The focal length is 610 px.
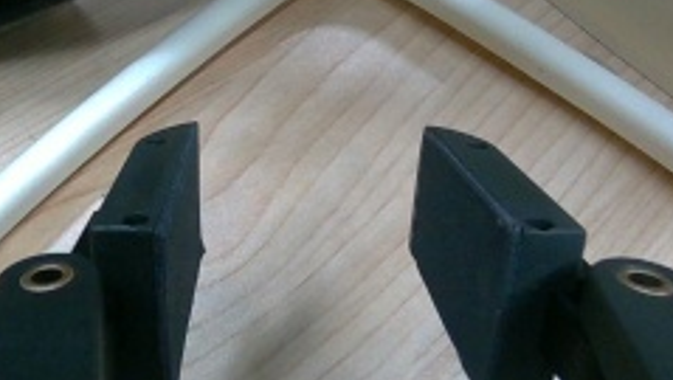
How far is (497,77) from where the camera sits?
6.96 inches

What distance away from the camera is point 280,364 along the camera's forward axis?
13.7 cm

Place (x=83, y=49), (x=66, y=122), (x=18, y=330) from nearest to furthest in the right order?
(x=18, y=330), (x=66, y=122), (x=83, y=49)

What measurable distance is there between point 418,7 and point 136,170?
123 millimetres

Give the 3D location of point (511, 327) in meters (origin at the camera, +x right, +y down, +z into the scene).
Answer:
(0.021, 0.017, 0.081)

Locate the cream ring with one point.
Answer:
(249, 18)

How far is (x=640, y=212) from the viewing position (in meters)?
0.16

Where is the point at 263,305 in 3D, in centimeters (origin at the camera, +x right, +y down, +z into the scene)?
(-1.7, 2.7, 14.2)

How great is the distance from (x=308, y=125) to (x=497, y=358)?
0.307 feet

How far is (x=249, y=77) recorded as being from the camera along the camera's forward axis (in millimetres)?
167

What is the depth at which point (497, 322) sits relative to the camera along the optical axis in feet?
0.27

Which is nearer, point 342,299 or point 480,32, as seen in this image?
point 342,299

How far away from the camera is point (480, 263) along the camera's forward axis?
8.6 cm

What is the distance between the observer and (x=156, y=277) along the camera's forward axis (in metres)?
0.07

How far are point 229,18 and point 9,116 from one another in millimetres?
65

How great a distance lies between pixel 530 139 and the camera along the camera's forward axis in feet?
0.56

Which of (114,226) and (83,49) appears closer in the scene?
(114,226)

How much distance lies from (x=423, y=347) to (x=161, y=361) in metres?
0.08
